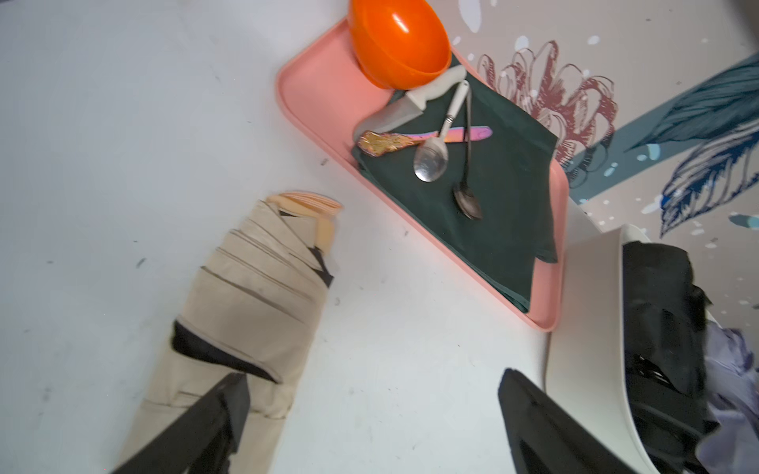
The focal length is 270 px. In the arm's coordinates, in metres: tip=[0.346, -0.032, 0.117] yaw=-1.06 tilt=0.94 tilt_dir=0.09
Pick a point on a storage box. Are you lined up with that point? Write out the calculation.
Storage box: at (584, 308)
Where the gripper would land if it went straight down: (299, 362)
Offset right in the image ≈ 0.293 m
Offset up in the image ≈ 0.041 m
Image right, in the arm's axes = (cos(yaw), sin(yaw)) = (cos(-1.06), sin(-1.06)) = (0.489, -0.872)
Image up, in the arm's axes = (-sin(yaw), cos(yaw)) = (0.872, 0.489)
Move = offset right · image right + offset up · image up = 0.293 · (0.489, -0.872) + 0.041 · (0.872, 0.489) = (0.179, -0.235) m
New position = tip + move = (0.346, -0.032) + (0.179, -0.235) = (0.525, -0.267) m
Distance to move = √(0.179² + (-0.235)²) = 0.295 m
Lined up (within 0.02 m)? 0.295 ≥ 0.02, so no
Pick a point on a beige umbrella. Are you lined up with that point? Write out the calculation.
Beige umbrella: at (246, 295)
Where the gripper would land if it went straight down: (299, 362)
Offset right in the image ≈ -0.042 m
Offset up in the image ≈ 0.034 m
Image right, in the arm's axes = (cos(yaw), sin(yaw)) = (cos(-1.06), sin(-1.06)) = (0.489, -0.872)
Image up, in the arm's axes = (-sin(yaw), cos(yaw)) = (0.872, 0.489)
Move = offset right · image right + offset up · image up = -0.042 · (0.489, -0.872) + 0.034 · (0.872, 0.489) = (0.009, 0.053) m
New position = tip + move = (0.346, -0.032) + (0.009, 0.053) = (0.355, 0.021) m
Distance to move = √(0.009² + 0.053²) = 0.054 m
Lined up (within 0.02 m)? 0.054 ≥ 0.02, so no
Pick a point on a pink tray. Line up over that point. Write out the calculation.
Pink tray: at (312, 94)
Where the gripper would land if it went straight down: (299, 362)
Offset right in the image ≈ -0.009 m (measured parallel to the ground, though from here the point appears right of the landing spot)
Offset up in the image ≈ 0.216 m
Image right, in the arm's axes = (cos(yaw), sin(yaw)) = (cos(-1.06), sin(-1.06)) = (0.489, -0.872)
Image up, in the arm's axes = (-sin(yaw), cos(yaw)) = (0.872, 0.489)
Move = offset right · image right + offset up · image up = -0.009 · (0.489, -0.872) + 0.216 · (0.872, 0.489) = (0.184, 0.113) m
New position = tip + move = (0.346, -0.032) + (0.184, 0.113) = (0.530, 0.081) m
Distance to move = √(0.184² + 0.113²) = 0.216 m
Lined up to begin with (within 0.02 m)? 0.216 ≥ 0.02, so no
